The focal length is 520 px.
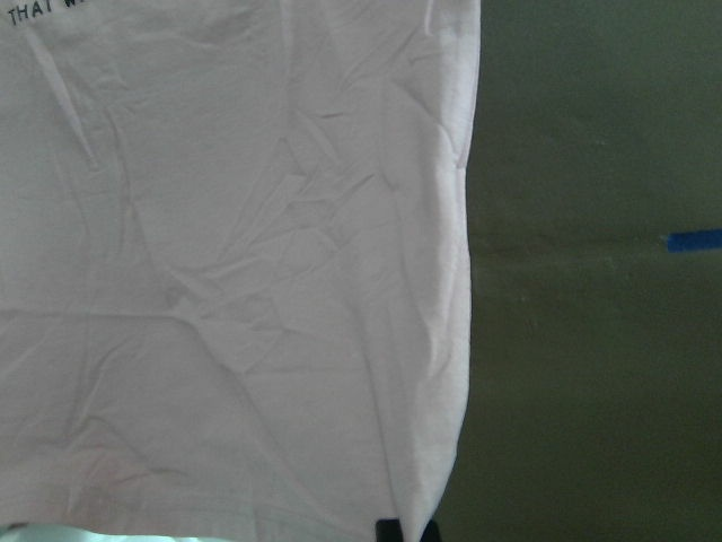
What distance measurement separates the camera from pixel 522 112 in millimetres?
275

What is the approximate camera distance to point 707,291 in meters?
0.266

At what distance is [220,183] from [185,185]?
2.2 centimetres

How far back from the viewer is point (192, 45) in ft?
0.970

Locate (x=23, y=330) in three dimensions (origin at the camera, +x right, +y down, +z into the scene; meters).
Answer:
(-0.194, 0.035, 0.298)

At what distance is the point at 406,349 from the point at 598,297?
140 mm

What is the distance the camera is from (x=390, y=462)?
0.173 m

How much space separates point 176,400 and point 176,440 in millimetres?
20

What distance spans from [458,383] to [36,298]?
25.4 centimetres

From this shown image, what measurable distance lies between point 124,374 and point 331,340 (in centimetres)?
12.9

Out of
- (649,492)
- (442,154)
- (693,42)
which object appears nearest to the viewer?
(442,154)

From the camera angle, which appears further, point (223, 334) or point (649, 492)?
point (649, 492)

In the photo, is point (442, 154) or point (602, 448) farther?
point (602, 448)

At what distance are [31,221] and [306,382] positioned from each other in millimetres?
204

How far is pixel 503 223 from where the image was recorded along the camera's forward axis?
0.925ft

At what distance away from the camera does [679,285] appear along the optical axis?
0.880 ft

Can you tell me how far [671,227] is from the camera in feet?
0.872

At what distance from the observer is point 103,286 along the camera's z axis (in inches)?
11.58

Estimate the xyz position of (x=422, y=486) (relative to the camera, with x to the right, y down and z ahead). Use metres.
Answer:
(0.018, 0.065, 0.156)

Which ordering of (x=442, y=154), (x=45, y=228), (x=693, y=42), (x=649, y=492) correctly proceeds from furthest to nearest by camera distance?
1. (x=45, y=228)
2. (x=649, y=492)
3. (x=693, y=42)
4. (x=442, y=154)

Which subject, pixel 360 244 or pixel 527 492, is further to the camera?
pixel 527 492

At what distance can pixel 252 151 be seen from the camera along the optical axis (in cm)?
28.1

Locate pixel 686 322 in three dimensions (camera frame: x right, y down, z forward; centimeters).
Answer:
(16.7, 2.7, 26.9)
